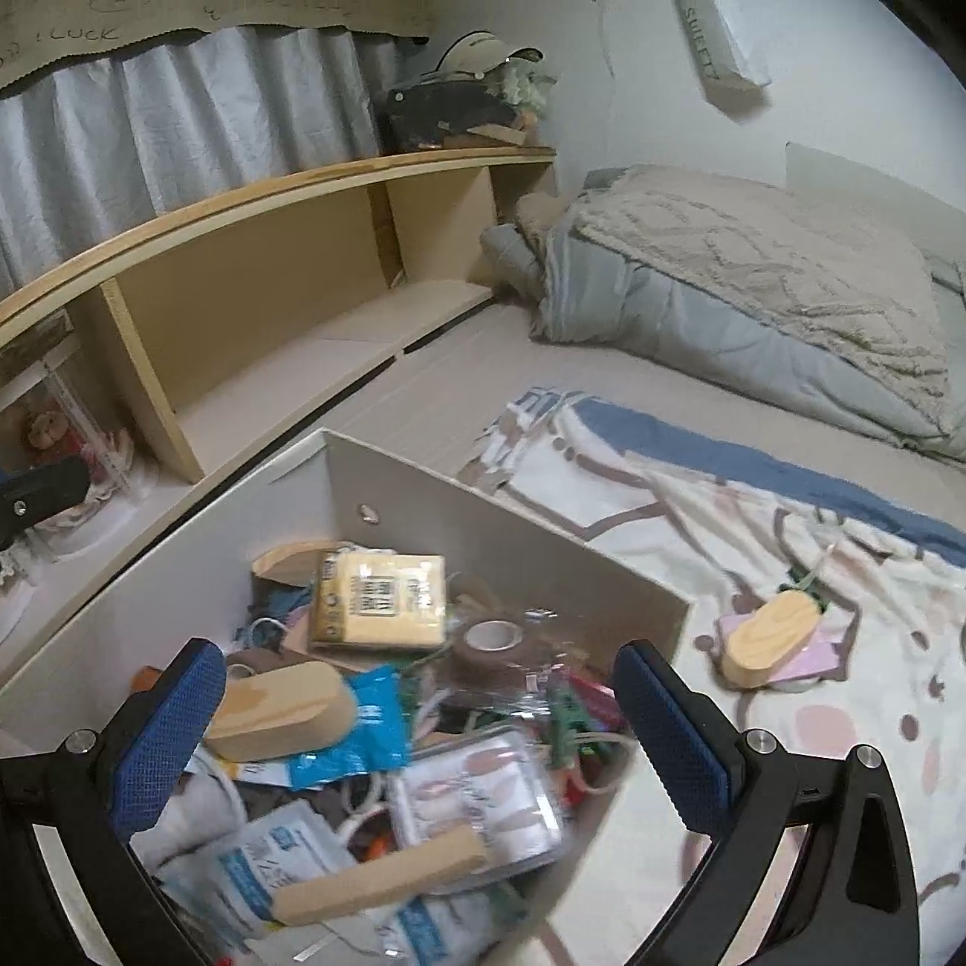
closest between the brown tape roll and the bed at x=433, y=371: brown tape roll
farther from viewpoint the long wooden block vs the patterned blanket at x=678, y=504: patterned blanket
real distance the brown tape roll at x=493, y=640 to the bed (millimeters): 483
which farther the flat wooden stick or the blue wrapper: blue wrapper
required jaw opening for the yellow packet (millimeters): 75
